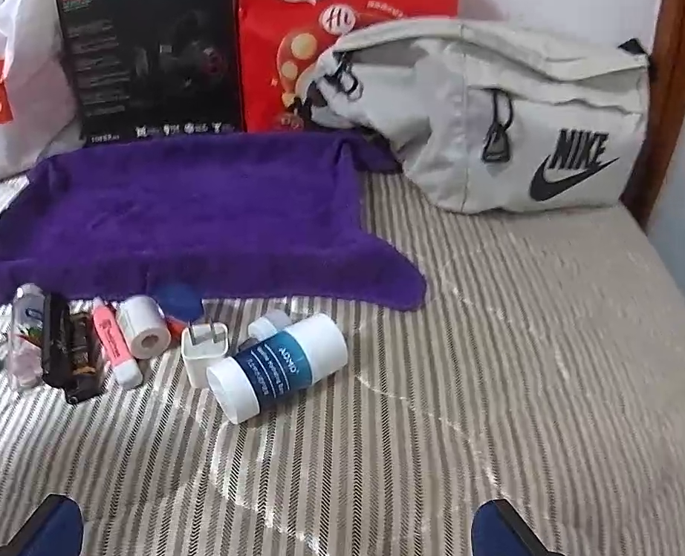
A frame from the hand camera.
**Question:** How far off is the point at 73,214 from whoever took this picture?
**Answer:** 39.9 cm.

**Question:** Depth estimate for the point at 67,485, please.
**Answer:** 20.0 cm.

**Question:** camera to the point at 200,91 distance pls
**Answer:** 49.0 cm.

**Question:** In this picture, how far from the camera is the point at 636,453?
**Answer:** 24.2 cm.

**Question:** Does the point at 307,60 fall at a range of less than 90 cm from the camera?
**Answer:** Yes.

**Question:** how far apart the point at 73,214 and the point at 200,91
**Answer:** 20.6 cm.

